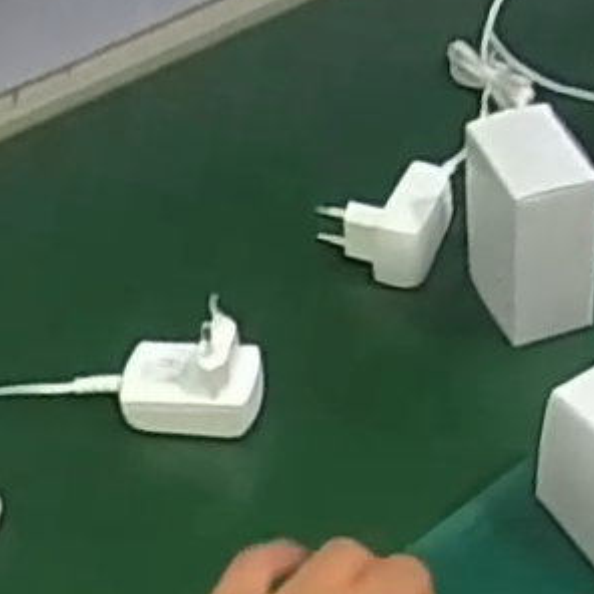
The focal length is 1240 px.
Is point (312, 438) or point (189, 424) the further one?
point (312, 438)

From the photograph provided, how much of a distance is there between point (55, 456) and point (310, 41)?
398mm

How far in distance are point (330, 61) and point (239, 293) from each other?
16.7cm

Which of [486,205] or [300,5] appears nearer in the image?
[486,205]

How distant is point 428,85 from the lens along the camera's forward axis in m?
0.842

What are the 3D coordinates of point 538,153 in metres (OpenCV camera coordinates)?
(0.108, -0.064, 0.557)

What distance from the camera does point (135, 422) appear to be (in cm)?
56.5

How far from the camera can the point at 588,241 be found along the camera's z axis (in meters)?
0.559

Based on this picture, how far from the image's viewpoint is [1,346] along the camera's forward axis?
0.836m

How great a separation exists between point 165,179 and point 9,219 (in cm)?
10.5

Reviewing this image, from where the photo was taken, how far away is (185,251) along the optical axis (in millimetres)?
861

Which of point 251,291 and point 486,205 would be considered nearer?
point 486,205

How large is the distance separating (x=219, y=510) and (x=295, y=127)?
0.348m

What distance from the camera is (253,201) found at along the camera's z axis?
0.862 metres

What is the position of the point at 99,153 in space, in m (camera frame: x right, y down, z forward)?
(-0.130, -0.094, 0.855)

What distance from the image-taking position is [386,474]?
80.7cm

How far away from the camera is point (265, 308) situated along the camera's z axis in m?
0.859

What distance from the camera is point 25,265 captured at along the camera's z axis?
842 millimetres

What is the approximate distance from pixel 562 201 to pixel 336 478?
0.328 m

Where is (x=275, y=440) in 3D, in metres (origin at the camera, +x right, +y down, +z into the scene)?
(-0.014, 0.095, 0.826)

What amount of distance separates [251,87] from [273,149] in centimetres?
4.3
